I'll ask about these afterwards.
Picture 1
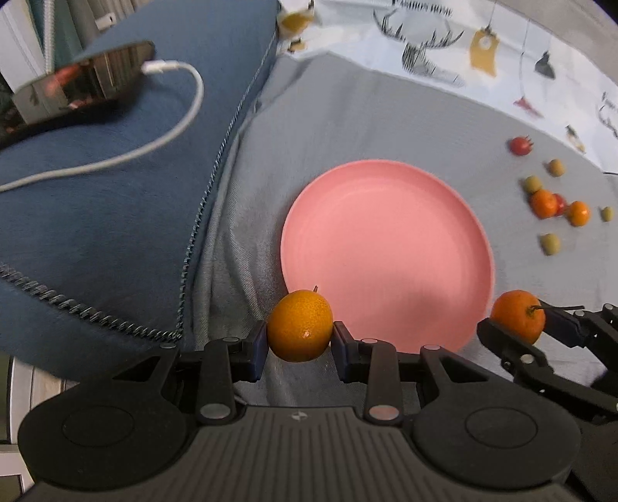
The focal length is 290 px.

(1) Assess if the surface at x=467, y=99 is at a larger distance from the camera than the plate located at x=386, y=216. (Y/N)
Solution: Y
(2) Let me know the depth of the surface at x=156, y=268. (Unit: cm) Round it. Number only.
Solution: 17
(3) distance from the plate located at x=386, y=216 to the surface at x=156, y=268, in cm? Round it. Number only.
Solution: 21
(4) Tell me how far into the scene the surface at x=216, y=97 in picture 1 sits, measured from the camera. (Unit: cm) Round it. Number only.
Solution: 23
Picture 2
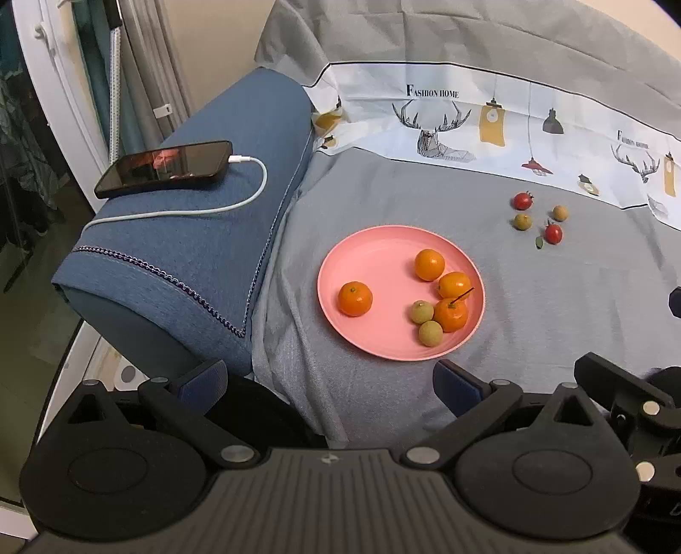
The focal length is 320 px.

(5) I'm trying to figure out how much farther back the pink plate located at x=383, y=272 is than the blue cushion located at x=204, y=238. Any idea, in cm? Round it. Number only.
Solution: 12
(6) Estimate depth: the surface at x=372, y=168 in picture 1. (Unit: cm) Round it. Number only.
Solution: 27
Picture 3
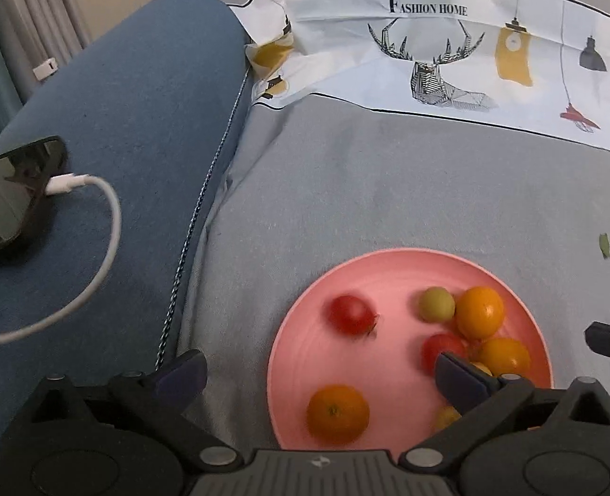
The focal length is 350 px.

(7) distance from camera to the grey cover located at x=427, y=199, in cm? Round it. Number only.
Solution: 32
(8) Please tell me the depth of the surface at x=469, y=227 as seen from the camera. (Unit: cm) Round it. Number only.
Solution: 30
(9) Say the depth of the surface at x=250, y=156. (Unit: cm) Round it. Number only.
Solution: 36
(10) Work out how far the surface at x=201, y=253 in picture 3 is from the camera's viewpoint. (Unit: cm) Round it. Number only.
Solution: 27
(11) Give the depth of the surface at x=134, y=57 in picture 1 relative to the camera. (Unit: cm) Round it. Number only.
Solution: 13
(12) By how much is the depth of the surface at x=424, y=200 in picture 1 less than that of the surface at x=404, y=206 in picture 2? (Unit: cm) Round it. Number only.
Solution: 22
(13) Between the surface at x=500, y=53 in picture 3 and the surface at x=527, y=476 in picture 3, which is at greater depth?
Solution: surface at x=500, y=53 in picture 3
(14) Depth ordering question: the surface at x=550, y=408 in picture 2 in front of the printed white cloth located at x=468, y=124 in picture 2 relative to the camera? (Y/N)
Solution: Y
